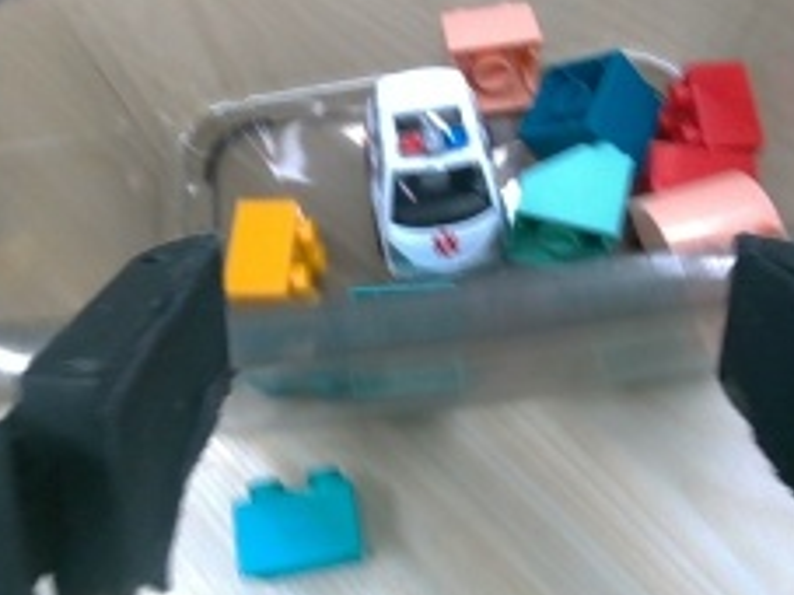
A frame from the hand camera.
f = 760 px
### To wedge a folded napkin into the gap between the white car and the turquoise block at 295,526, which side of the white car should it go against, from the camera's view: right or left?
left

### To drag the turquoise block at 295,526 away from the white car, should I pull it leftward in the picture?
yes

